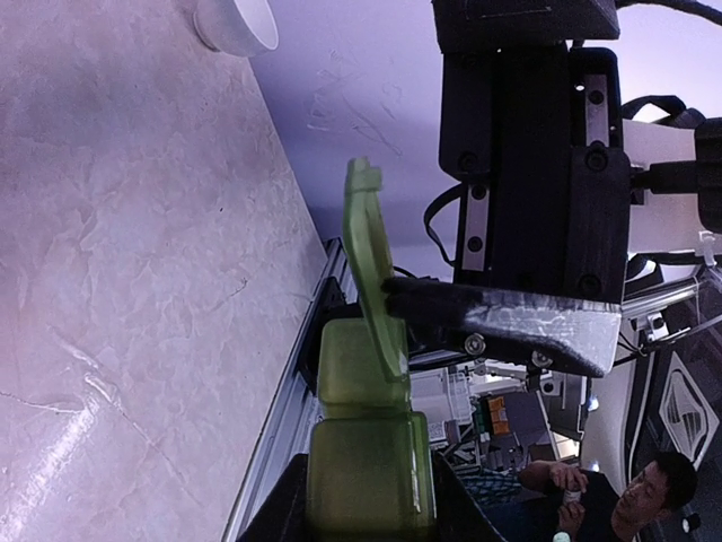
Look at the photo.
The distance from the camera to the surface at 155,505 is 7.3 in.
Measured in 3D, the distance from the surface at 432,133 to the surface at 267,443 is 19.3 in.
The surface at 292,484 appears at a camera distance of 3.0 in.
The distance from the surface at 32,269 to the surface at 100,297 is 1.9 in.
